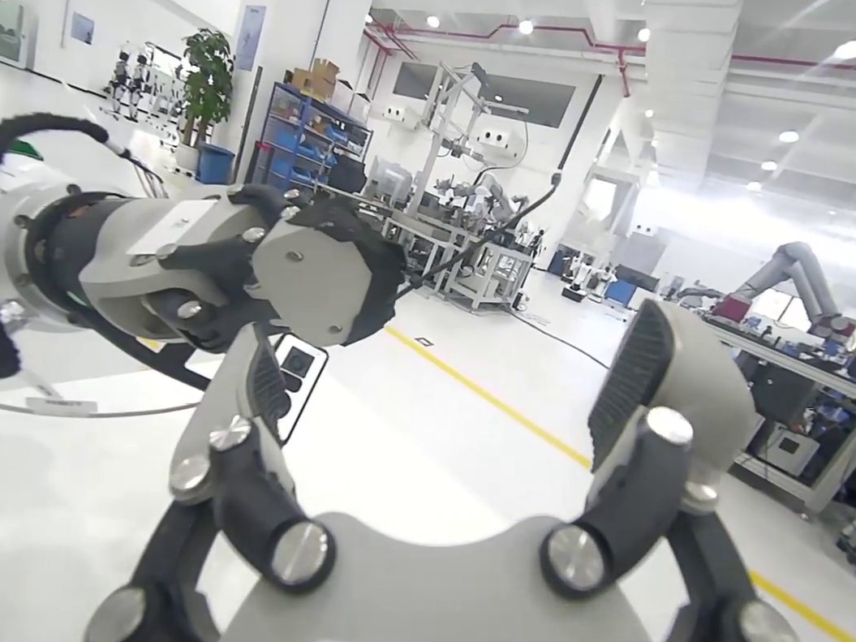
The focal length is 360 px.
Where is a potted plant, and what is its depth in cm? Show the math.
Position in the image: (209, 80)
Edges: (203, 140), (211, 29)
Size in pixels = √((211 − 203)² + (140 − 29)²) = 111 px
True size ≈ 135.2 cm
Depth = focal length × true size / size in pixels = 360 × 135.2 / 111 = 438.5 cm
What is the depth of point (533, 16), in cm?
534.0
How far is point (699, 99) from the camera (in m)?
4.841
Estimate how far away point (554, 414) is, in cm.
249.2
